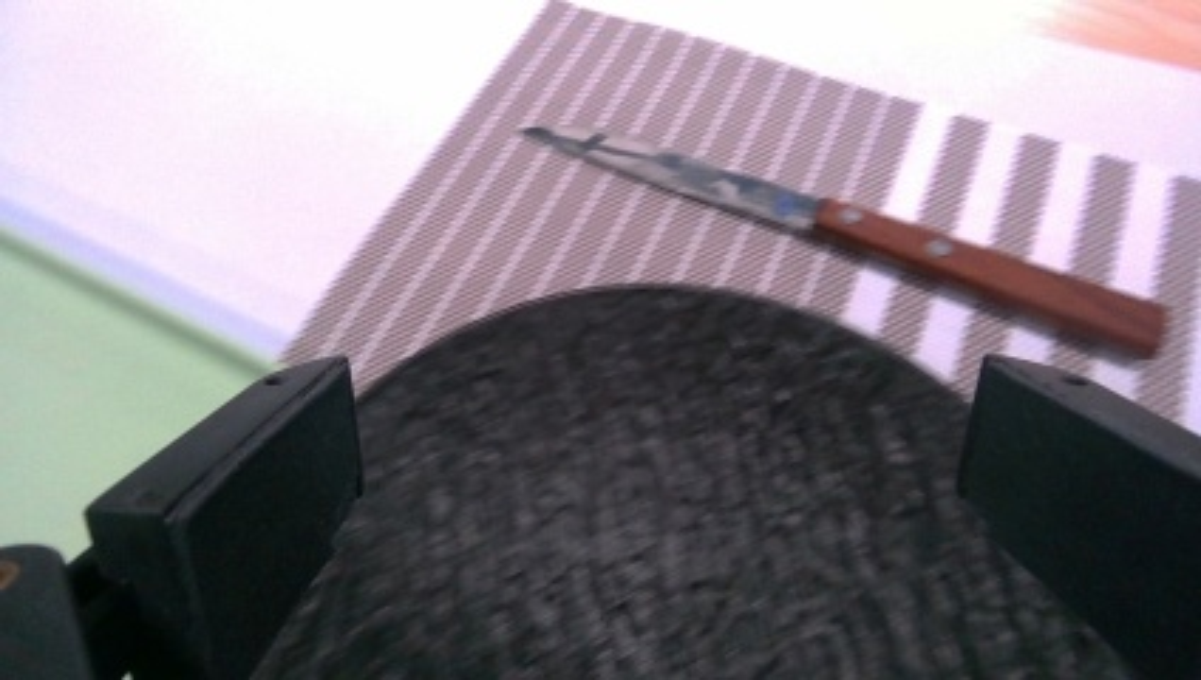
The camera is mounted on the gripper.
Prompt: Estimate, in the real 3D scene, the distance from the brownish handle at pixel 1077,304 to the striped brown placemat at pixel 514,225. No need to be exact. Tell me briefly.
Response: Approximately 17 cm.

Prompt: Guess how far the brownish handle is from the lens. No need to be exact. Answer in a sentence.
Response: It's 17 cm away.

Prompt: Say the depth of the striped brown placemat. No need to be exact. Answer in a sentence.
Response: The camera is 21 cm from the striped brown placemat.

